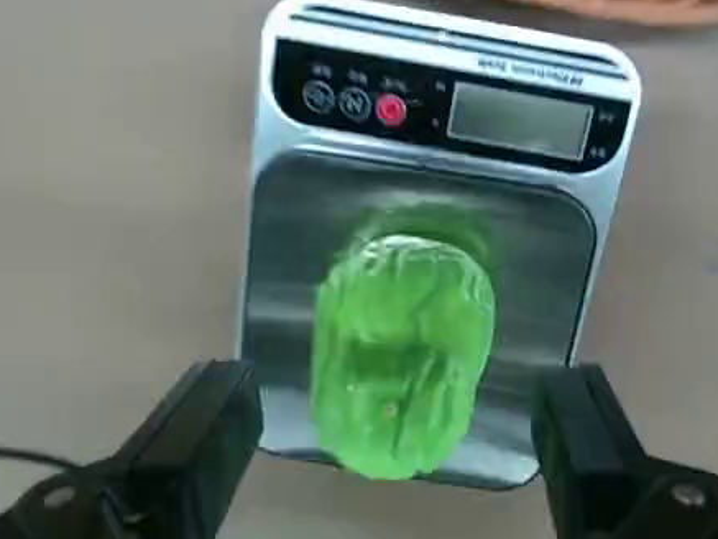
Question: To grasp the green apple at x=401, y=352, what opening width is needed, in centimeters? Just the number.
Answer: 5.7

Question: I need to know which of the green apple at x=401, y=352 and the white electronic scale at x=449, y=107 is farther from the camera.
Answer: white electronic scale

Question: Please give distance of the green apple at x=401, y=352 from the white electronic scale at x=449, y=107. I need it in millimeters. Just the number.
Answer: 99

